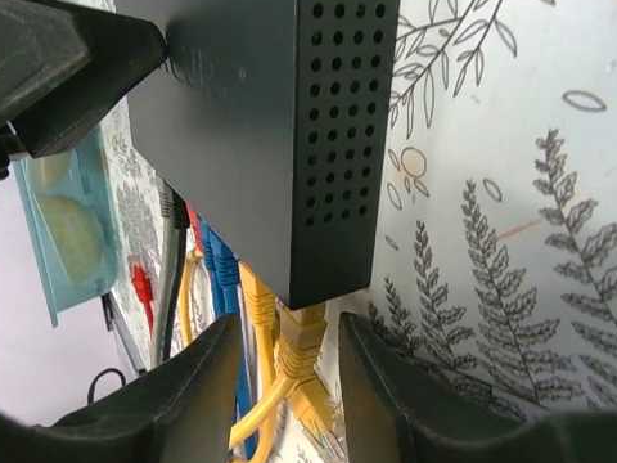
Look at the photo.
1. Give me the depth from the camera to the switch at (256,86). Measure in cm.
From the lens, the switch at (256,86) is about 11.9 cm away.
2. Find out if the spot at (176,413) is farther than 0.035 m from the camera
Yes
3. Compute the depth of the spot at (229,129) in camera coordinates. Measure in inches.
In this image, the depth of the spot at (229,129) is roughly 5.4 in.
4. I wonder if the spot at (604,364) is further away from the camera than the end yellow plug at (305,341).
No
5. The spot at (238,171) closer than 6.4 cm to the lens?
No
